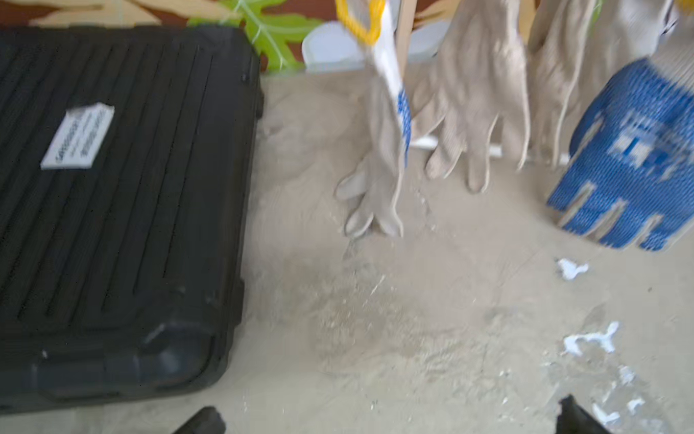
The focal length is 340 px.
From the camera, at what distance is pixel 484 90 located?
0.953 feet

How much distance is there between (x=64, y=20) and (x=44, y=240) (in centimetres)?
30.8

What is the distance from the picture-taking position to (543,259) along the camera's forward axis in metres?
0.326

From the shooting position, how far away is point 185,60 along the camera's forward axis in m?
0.385

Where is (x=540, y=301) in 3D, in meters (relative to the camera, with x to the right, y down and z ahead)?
(0.187, 0.076, 0.305)

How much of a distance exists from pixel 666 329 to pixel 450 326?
206mm

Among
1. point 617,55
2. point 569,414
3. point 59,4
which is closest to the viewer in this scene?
point 569,414

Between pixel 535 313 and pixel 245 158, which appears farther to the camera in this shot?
pixel 245 158

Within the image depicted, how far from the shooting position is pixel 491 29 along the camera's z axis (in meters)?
0.243

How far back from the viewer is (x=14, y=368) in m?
0.237

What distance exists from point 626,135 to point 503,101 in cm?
10.0

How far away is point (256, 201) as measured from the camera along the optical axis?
0.386 metres

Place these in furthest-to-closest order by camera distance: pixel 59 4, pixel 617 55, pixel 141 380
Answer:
1. pixel 59 4
2. pixel 617 55
3. pixel 141 380

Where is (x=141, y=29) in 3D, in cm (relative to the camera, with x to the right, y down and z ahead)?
(-21.8, -18.9, 41.5)

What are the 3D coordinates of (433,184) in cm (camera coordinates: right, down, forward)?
(10.0, -3.5, 38.3)

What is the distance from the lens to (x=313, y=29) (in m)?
0.488

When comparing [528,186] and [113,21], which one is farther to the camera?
[113,21]

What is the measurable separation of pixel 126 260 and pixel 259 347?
11.8 centimetres

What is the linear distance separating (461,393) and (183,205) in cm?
26.8

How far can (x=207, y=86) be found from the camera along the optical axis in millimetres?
366

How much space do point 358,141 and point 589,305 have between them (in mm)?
299

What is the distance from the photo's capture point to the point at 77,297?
257 millimetres

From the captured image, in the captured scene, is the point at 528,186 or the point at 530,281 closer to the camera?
the point at 530,281
